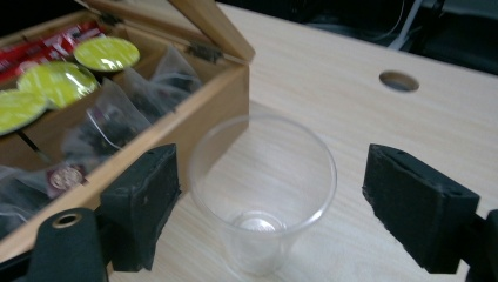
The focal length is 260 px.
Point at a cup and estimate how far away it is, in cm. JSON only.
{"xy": [263, 174], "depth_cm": 17.4}
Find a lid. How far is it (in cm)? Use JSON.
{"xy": [150, 13], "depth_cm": 24.2}
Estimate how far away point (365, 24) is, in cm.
162.6
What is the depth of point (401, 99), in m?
0.311
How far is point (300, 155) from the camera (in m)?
0.145
